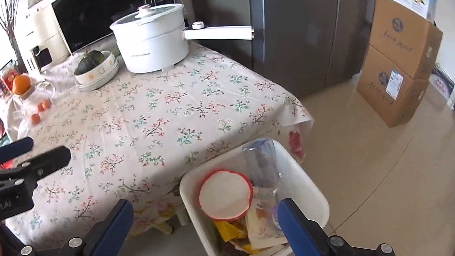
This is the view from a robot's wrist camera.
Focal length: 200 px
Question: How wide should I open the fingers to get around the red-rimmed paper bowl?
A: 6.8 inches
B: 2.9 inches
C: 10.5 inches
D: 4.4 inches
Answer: D

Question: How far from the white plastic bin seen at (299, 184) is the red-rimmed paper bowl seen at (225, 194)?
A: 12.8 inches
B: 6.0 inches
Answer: B

